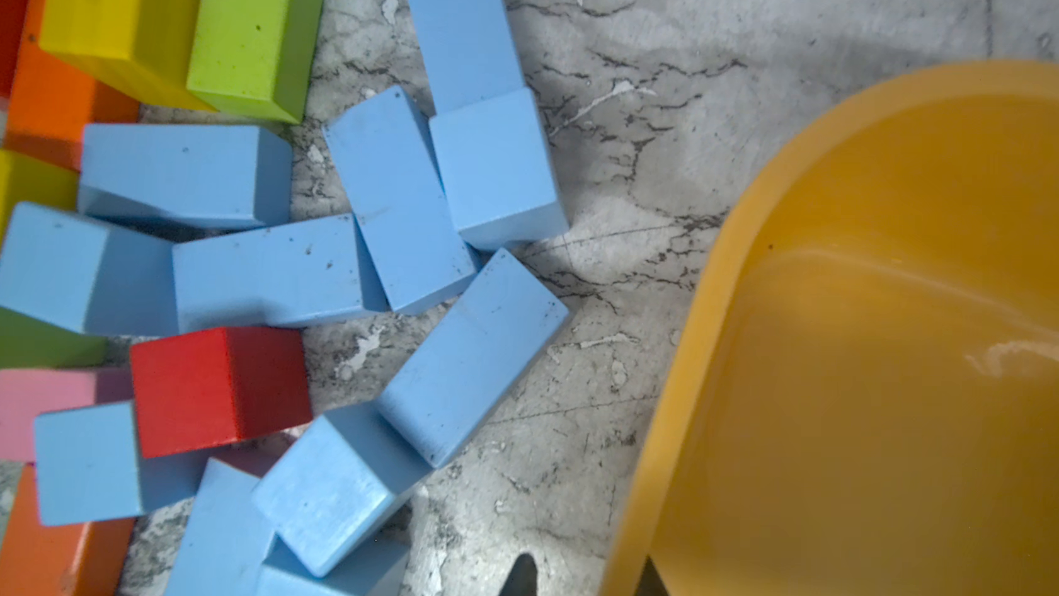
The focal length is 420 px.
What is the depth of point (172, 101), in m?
0.147
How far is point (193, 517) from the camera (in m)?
0.131
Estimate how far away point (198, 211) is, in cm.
13.5
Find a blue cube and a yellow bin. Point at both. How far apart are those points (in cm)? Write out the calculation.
Blue cube: at (496, 328), depth ≈ 12.7 cm
Yellow bin: at (916, 512), depth ≈ 12.8 cm
Difference across the image ≈ 13.7 cm
Depth difference = 12.8 - 12.7 = 0.1 cm
Straight-line distance = sqrt(difference across the image^2 + depth difference^2) = sqrt(13.7^2 + 0.1^2) = 13.7 cm
